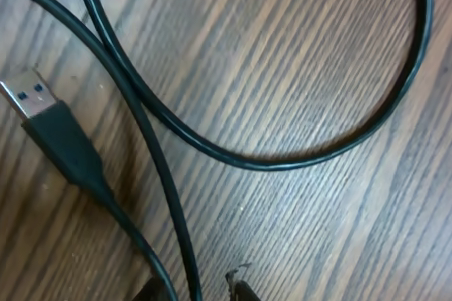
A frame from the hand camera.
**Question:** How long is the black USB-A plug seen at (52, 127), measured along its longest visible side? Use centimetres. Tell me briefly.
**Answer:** It's 5.1 centimeters long.

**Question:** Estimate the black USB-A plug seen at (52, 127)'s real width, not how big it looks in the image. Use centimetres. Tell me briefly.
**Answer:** Looks like 1.5 centimeters.

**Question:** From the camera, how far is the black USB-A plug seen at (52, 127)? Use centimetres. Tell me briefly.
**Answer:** Its depth is about 10.6 centimeters.

